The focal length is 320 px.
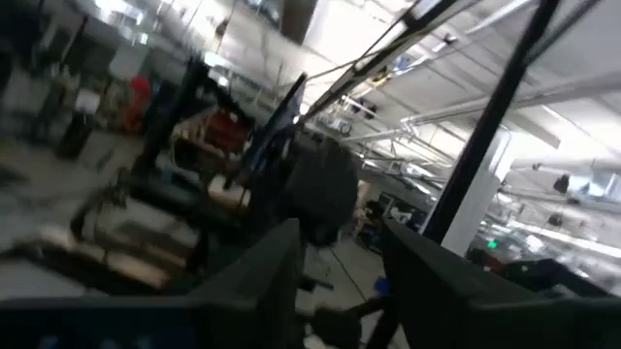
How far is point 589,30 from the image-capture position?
205.9cm

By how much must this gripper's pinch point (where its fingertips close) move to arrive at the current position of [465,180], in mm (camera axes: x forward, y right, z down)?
(496, 284, -14)

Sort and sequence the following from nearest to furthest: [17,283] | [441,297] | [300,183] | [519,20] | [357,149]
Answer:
[441,297] → [300,183] → [17,283] → [519,20] → [357,149]

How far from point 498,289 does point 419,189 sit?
193.38 inches

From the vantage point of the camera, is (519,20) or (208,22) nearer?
(519,20)

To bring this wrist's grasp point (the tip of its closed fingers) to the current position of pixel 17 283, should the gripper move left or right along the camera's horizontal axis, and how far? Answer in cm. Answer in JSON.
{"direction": "left", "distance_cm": 49.6}

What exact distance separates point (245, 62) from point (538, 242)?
15.548 ft

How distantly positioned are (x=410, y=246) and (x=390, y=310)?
66.8 centimetres

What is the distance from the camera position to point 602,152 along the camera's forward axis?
3512mm

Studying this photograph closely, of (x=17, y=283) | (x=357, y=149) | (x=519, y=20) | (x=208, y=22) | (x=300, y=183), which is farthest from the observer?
(x=357, y=149)

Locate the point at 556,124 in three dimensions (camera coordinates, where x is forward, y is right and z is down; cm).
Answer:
(344.7, 269.8, -59.5)

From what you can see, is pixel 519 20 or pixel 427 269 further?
pixel 519 20

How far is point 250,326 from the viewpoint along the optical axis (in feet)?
0.171

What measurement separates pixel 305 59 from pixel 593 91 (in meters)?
3.146

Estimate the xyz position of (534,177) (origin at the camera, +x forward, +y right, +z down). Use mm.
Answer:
(4423, 3140, -4)

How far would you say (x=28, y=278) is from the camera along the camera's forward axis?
53.2 cm

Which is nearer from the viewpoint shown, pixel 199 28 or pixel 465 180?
pixel 465 180

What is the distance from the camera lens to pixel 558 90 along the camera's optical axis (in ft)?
8.473

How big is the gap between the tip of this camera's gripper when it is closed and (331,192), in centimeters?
15.2

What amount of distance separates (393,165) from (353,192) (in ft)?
15.613

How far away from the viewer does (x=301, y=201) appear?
248mm

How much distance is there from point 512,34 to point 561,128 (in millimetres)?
1618

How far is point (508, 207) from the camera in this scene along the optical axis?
444.8 cm

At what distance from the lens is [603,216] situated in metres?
3.688

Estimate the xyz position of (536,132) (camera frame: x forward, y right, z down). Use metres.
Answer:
(3.550, 2.543, -0.523)

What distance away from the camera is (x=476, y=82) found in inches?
135.93

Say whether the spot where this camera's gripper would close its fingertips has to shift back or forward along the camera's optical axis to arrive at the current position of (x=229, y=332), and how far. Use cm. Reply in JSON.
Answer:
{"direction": "back", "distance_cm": 6.7}
